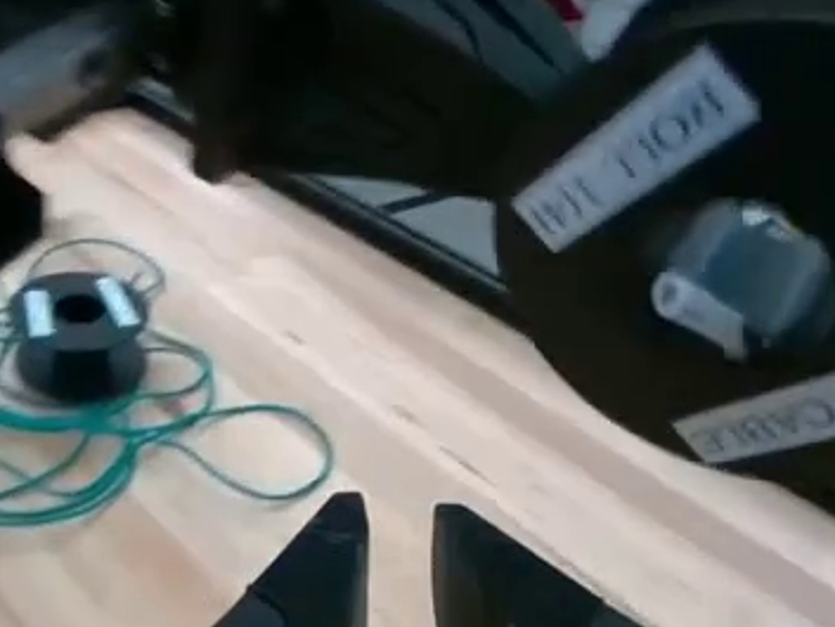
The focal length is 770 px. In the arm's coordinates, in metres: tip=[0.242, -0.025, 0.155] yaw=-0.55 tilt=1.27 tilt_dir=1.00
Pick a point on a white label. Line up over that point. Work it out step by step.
White label: pixel (691, 112)
Going straight down, the gripper lands: below the picture
Offset right in the picture: about 0.028 m
Offset up in the picture: about 0.014 m
Picture right, in the arm's axes = (cos(yaw), sin(yaw)) = (cos(-0.55), sin(-0.55)) = (0.853, -0.523)
Picture up, in the arm's axes = (-sin(yaw), cos(yaw)) = (0.523, 0.853)
Move = offset right * picture right + offset up * picture up = 0.028 * (0.853, -0.523) + 0.014 * (0.523, 0.853) = (0.031, -0.003) m
New position = tip + move = (0.242, -0.025) + (0.031, -0.003) = (0.273, -0.028) m
Length of the move = sqrt(0.031^2 + (-0.003)^2) = 0.031 m
Lined up to begin with (within 0.02 m)? 0.031 >= 0.02, so no
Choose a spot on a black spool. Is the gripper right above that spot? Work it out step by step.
Black spool: pixel (76, 311)
Going straight down, the gripper lands: below the picture
Offset right in the picture: about -0.135 m
Offset up in the picture: about 0.262 m
Picture right, in the arm's axes = (cos(yaw), sin(yaw)) = (cos(-0.55), sin(-0.55)) = (0.853, -0.523)
Picture up, in the arm's axes = (-sin(yaw), cos(yaw)) = (0.523, 0.853)
Move = offset right * picture right + offset up * picture up = -0.135 * (0.853, -0.523) + 0.262 * (0.523, 0.853) = (0.022, 0.294) m
New position = tip + move = (0.242, -0.025) + (0.022, 0.294) = (0.264, 0.269) m
Length of the move = sqrt(0.022^2 + 0.294^2) = 0.295 m
Lined up (within 0.02 m)? 0.295 >= 0.02, so no
